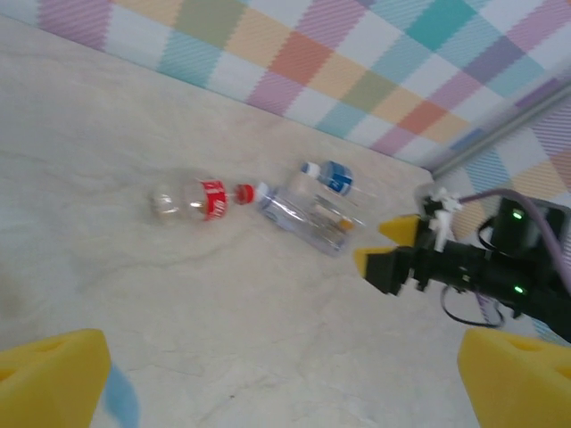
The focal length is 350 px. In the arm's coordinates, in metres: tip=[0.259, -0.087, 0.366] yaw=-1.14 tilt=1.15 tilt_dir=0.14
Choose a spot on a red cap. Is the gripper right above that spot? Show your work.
Red cap: at (244, 192)
Spot straight below the gripper: (84, 427)
Offset right in the picture ≈ 0.127 m
Offset up in the picture ≈ 0.305 m
Picture right, in the arm's axes = (cos(yaw), sin(yaw)) = (cos(-1.14), sin(-1.14)) = (0.418, -0.909)
Picture up, in the arm's axes = (-sin(yaw), cos(yaw)) = (0.909, 0.418)
Move = offset right × picture right + offset up × picture up = 0.127 × (0.418, -0.909) + 0.305 × (0.909, 0.418) = (0.330, 0.012) m
New position = tip + move = (0.259, -0.087) + (0.330, 0.012) = (0.589, -0.075) m
Distance to move = √(0.330² + 0.012²) = 0.330 m
Lined up (within 0.02 m)? 0.330 ≥ 0.02, so no
